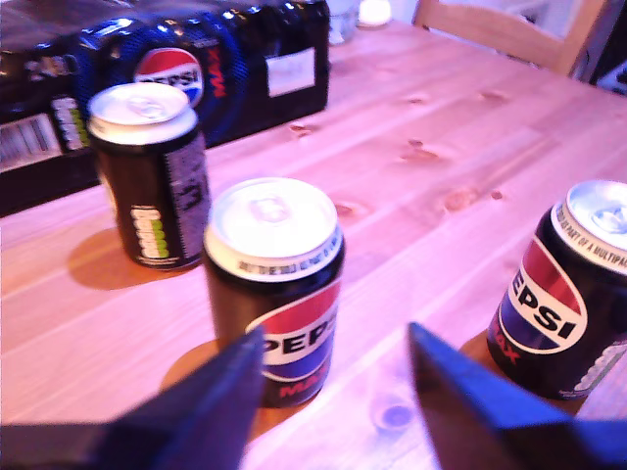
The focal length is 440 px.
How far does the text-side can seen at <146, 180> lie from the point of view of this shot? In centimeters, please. I'd estimate 26.2 cm.
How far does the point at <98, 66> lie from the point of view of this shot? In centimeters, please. I'd estimate 34.4 cm.
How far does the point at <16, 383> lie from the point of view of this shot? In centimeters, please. I'd estimate 24.9 cm.
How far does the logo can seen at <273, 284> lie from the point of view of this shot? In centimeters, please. I'd estimate 17.7 cm.
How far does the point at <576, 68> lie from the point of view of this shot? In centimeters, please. I'd estimate 72.3 cm.
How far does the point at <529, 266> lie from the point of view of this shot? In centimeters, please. I'd estimate 22.8 cm.
